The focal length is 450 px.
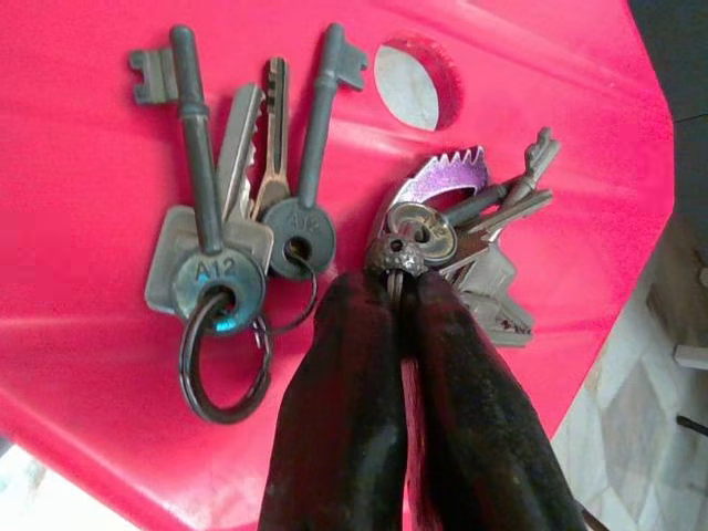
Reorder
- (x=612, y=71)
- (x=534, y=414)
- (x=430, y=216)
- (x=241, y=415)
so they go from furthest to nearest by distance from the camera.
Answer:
(x=612, y=71) > (x=430, y=216) > (x=241, y=415) > (x=534, y=414)

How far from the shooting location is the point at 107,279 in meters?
0.088

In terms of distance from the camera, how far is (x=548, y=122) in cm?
16.5

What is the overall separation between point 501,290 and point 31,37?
125 mm

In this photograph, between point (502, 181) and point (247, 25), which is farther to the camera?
point (502, 181)

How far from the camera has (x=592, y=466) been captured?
2.786 ft

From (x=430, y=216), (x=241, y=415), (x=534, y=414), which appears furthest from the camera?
(x=430, y=216)

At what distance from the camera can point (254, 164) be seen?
10.4 centimetres

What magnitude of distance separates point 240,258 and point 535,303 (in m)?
0.112

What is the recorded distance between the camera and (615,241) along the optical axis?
0.188 m

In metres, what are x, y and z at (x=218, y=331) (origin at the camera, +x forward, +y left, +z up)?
(0.089, 0.027, -0.015)

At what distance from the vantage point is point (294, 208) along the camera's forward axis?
0.102 metres

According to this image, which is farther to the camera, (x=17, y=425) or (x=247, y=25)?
(x=247, y=25)

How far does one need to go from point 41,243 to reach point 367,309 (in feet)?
0.205

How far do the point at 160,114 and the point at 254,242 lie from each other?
0.110ft

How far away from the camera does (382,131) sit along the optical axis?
0.405ft

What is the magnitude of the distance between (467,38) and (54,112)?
0.388 ft

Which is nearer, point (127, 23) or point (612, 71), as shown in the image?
point (127, 23)

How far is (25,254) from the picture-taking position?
0.268ft

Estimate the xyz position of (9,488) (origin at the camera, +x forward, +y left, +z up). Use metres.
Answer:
(0.426, 0.329, -0.224)

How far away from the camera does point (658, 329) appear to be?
93.1cm

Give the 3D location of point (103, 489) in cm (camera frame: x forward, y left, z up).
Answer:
(8.5, 4.8, -4.5)

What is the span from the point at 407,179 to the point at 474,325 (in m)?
0.061
